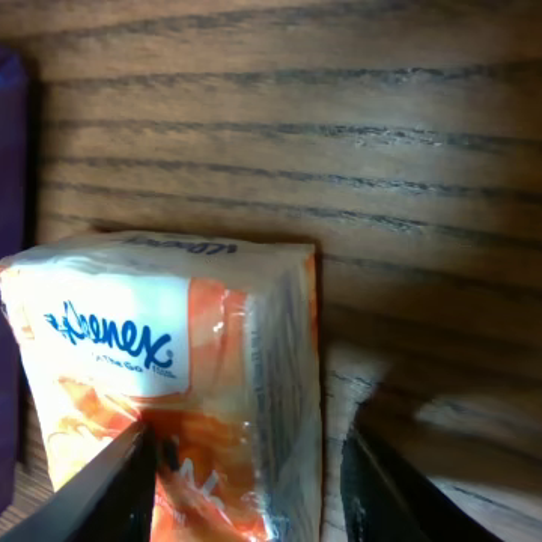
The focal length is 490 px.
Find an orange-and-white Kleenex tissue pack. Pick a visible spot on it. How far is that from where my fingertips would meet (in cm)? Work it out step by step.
Where the fingertips would meet: at (246, 448), depth ≈ 9.5 cm
Orange-and-white Kleenex tissue pack: at (163, 321), depth ≈ 7.4 cm
Ahead = object depth − fingertip depth = 7.4 − 9.5 = -2.1 cm
Right of the fingertips ≈ -1.3 cm
Down from the fingertips ≈ -2.7 cm
Straight-line distance = √(ahead² + right² + down²) = √((-2.1)² + (-1.3)² + (-2.7)²) = 3.7 cm
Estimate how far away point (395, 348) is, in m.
0.09
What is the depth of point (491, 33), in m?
0.07
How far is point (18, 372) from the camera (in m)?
0.13
